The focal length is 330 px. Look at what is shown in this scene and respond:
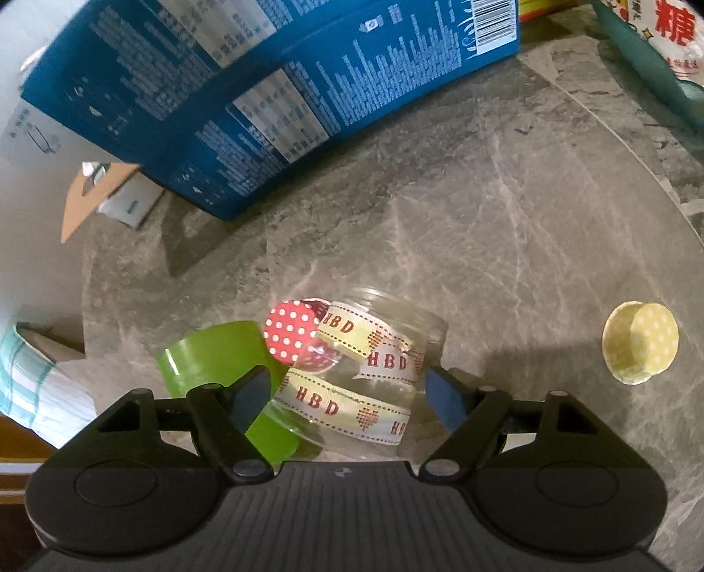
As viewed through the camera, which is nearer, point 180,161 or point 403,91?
point 180,161

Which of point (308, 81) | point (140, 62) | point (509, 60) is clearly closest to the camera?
point (140, 62)

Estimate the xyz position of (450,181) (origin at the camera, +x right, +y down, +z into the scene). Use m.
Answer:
(0.066, -0.077, 0.207)

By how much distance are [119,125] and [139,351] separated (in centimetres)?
23.5

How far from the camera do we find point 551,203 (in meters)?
0.18

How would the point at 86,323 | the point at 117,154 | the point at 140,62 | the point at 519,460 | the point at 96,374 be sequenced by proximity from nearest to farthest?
the point at 519,460 → the point at 140,62 → the point at 117,154 → the point at 96,374 → the point at 86,323

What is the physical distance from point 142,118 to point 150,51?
0.04 m

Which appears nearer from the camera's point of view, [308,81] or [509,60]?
[308,81]

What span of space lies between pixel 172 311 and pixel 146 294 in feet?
0.18

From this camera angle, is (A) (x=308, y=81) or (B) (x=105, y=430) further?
(A) (x=308, y=81)

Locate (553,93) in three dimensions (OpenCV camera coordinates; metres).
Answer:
(0.161, -0.162, 0.190)

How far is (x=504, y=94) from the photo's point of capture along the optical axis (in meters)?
0.20

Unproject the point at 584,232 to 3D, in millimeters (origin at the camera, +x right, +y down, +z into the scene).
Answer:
(147, -40, 168)

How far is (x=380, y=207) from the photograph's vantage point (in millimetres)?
222

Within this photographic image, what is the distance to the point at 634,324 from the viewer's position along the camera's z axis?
12.4 cm

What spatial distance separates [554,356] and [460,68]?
22.9cm

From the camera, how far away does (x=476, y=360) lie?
0.587 feet

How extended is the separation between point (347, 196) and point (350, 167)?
26 millimetres

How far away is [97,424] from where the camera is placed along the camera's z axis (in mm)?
60

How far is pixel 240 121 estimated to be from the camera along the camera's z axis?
0.18 meters

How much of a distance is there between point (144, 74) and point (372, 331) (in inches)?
7.07

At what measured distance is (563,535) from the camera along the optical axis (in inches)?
1.26

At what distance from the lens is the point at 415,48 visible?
181 mm
